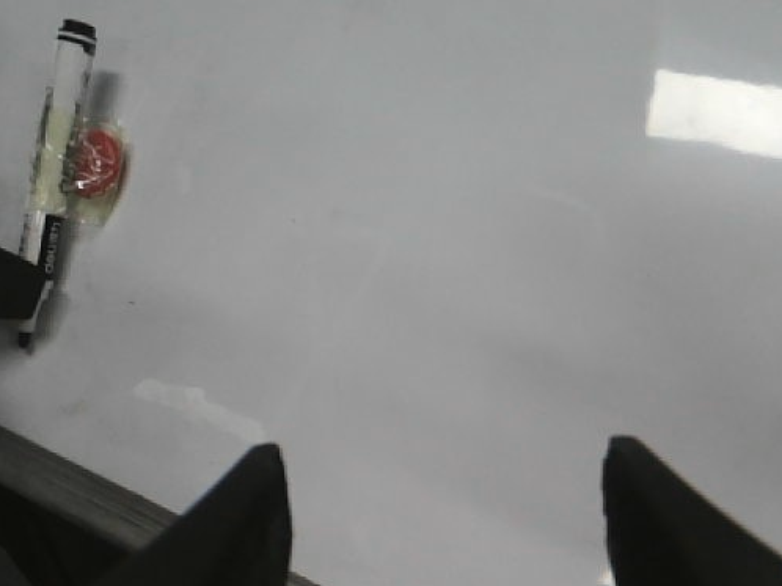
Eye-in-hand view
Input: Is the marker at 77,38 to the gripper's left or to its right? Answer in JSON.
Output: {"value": "left"}
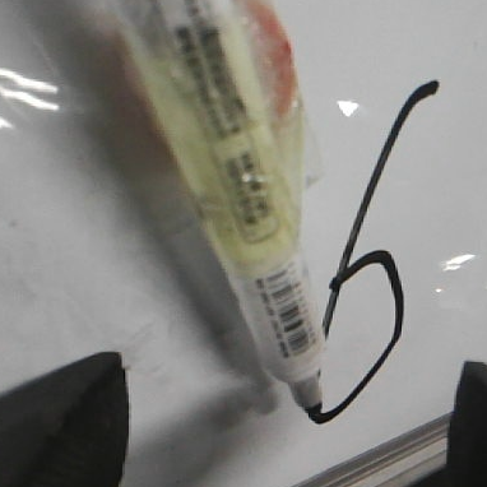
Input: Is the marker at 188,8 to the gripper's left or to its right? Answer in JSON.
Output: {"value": "left"}
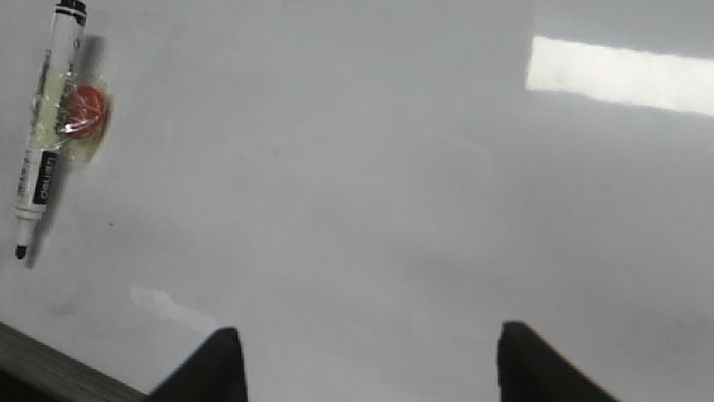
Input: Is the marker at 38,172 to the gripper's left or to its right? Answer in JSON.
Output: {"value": "left"}
